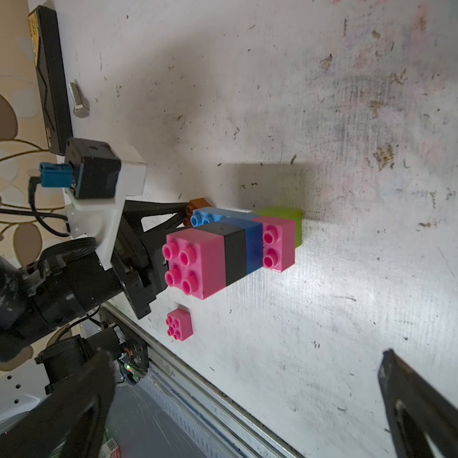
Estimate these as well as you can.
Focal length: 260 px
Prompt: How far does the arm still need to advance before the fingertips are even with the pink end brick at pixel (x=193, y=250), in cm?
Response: 6.5 centimeters ahead.

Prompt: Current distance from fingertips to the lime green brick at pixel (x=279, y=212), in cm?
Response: I'd put it at 13.9 centimeters.

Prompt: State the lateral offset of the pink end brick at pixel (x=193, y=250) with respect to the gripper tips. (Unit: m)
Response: My estimate is 0.032 meters left.

